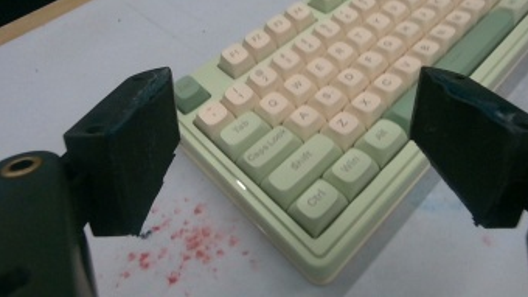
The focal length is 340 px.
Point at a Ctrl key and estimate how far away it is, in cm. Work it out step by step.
Pixel: (320, 204)
Edges: (300, 225), (336, 189)
Span in the image = √((336 − 300)² + (225 − 189)²) = 51 px
True span ≈ 2.2 cm
Distance = focal length × true span / span in the image = 340 × 2.2 / 51 = 14.7 cm
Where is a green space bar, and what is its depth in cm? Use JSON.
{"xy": [477, 44], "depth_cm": 19.8}
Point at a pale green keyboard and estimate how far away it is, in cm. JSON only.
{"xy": [295, 106], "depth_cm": 19.1}
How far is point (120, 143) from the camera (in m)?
0.07
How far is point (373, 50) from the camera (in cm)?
21.0
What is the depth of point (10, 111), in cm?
27.2
